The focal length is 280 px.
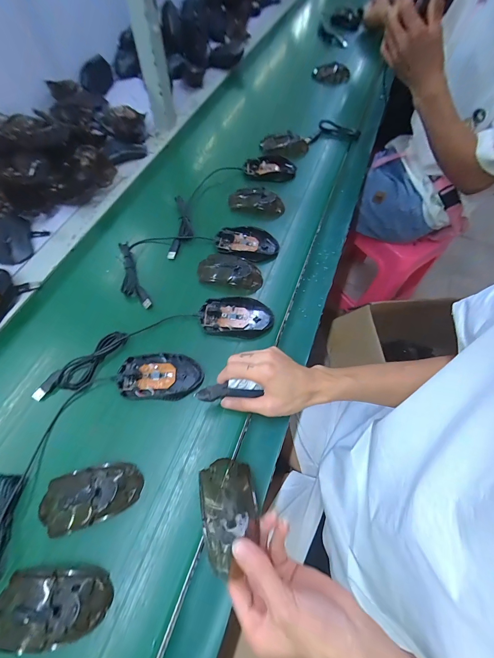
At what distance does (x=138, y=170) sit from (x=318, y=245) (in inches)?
16.95

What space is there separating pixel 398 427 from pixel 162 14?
113.8cm

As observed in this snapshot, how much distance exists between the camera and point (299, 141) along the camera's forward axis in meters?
0.627

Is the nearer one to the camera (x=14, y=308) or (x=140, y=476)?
(x=140, y=476)

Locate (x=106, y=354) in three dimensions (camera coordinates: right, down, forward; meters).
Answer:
(-0.206, 0.037, 0.408)

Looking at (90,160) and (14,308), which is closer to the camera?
(14,308)

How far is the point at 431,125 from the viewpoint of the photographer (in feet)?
1.985

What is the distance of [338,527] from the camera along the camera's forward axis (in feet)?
1.498

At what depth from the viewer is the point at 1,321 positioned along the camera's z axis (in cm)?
43.0

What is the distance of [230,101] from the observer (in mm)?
1001

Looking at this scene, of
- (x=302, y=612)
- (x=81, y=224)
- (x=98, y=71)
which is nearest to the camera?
(x=302, y=612)

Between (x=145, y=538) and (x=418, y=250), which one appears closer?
(x=145, y=538)

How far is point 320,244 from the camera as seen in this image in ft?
1.718

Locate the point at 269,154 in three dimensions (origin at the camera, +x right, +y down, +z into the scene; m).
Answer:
(0.051, -0.399, 0.638)

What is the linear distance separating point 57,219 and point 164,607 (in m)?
0.623

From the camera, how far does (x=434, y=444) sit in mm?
300

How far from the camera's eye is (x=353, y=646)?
227mm

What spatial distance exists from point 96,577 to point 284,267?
1.592 ft

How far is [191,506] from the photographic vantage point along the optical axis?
0.333 m

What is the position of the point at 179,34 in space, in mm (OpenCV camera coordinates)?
(-189, -819, 776)

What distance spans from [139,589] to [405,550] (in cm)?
29.1

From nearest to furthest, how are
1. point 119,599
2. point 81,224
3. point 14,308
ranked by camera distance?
1. point 119,599
2. point 14,308
3. point 81,224

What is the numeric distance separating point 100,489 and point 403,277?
104.2 cm
